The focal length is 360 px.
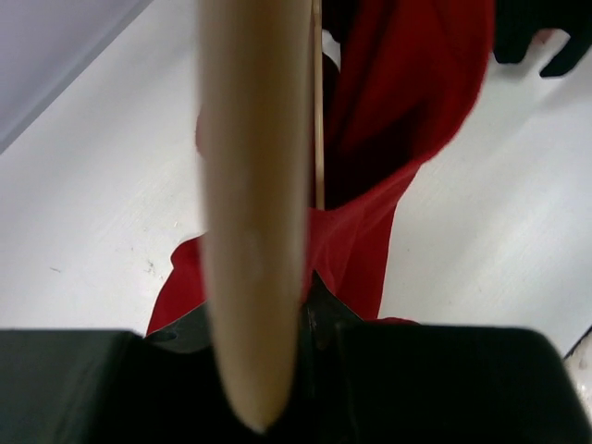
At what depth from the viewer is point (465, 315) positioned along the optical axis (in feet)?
1.31

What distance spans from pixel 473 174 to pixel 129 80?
0.47 meters

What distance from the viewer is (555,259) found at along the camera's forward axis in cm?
39.7

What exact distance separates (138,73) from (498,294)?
54.4 cm

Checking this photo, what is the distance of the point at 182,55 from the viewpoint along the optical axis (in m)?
0.50

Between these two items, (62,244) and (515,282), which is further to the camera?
(62,244)

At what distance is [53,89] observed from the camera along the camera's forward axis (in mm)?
527

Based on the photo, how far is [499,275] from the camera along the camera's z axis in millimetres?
401

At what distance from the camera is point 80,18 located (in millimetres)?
500

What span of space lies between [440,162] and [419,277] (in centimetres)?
14.0

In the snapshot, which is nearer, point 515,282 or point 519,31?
point 519,31

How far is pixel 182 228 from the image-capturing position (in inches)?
18.00

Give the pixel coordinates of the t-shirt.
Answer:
(398, 139)

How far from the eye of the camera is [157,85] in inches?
19.64

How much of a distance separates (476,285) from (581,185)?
0.17 meters

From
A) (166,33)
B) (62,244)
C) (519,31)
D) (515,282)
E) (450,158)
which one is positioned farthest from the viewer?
(166,33)

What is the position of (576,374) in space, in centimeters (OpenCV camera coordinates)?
(29.8, 15.3, 37.4)

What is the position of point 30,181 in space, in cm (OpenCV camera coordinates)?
(-36.4, -6.4, 49.8)

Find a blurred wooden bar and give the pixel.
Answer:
(254, 232)
